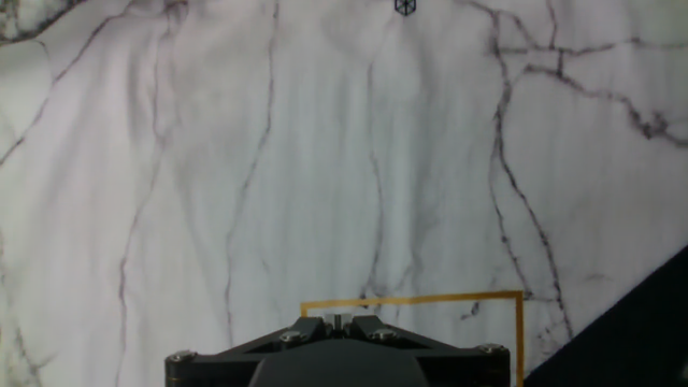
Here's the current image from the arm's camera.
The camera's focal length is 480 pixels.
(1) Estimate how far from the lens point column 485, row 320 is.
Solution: Estimated at 0.379 metres.
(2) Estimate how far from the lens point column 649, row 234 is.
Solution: Estimated at 0.368 metres.
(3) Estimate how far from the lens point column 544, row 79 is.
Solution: Estimated at 0.369 metres.
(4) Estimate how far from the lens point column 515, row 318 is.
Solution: Estimated at 0.377 metres.
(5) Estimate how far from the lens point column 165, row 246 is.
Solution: Estimated at 0.395 metres.
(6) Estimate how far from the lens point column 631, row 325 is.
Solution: Estimated at 0.371 metres.
